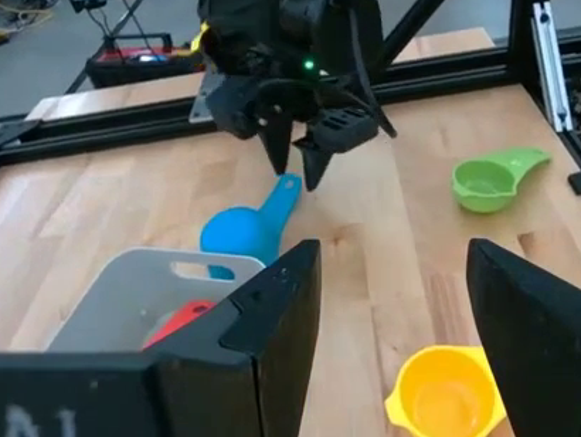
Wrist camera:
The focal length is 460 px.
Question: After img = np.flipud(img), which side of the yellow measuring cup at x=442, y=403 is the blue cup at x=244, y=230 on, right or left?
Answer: Left

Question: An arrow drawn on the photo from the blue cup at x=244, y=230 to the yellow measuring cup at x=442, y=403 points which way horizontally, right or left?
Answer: Right

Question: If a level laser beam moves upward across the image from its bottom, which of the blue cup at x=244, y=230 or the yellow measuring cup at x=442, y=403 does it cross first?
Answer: The yellow measuring cup

